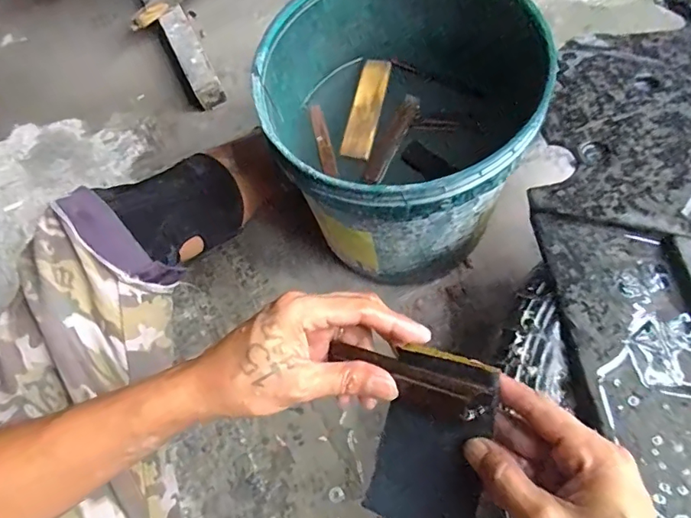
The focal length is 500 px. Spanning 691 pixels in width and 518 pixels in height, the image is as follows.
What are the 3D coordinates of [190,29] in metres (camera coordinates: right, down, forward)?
(-0.290, -0.430, 0.940)

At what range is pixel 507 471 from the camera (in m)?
0.273

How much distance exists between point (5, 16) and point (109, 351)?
41.79 inches

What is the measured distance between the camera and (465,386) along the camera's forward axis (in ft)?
0.999

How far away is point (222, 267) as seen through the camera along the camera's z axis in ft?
2.681

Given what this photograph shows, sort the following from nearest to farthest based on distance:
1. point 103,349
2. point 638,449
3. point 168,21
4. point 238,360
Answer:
point 238,360 < point 638,449 < point 103,349 < point 168,21

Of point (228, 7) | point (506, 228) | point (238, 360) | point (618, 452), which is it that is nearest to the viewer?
point (618, 452)

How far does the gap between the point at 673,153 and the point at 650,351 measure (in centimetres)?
21.0

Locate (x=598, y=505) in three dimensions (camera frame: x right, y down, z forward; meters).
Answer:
(0.122, 0.119, 0.242)

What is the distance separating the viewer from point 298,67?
62.7 cm

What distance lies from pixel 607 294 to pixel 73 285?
0.506m

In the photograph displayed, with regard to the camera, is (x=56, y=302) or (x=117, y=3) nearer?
(x=56, y=302)

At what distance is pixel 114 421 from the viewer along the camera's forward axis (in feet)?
1.033

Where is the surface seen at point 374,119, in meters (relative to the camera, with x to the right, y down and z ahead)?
(0.037, -0.178, 0.642)

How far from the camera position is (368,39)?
650 millimetres

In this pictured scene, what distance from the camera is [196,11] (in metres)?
1.035

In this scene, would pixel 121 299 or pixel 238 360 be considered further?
pixel 121 299

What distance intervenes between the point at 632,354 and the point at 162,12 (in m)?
0.985

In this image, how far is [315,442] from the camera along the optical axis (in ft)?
2.238

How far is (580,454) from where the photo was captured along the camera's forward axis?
259 mm

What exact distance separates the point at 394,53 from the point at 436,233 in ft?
0.880

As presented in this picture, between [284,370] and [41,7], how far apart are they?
1.211m

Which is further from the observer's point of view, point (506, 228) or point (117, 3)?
point (117, 3)
